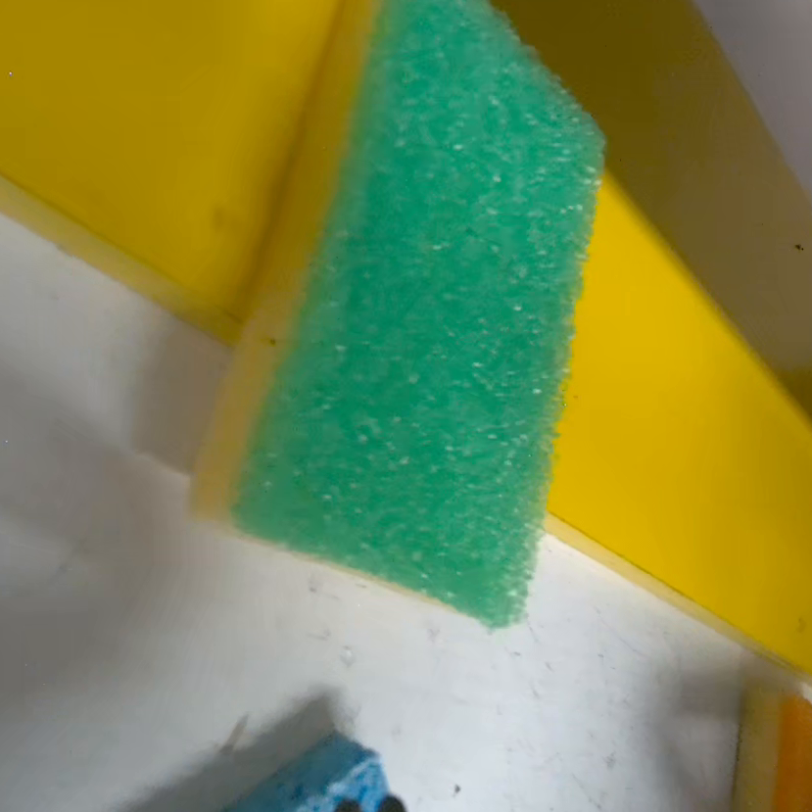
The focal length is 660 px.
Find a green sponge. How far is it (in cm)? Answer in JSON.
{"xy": [380, 442], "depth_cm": 11.7}
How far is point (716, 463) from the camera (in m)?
0.242
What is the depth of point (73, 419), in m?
0.115
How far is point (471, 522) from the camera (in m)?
0.131
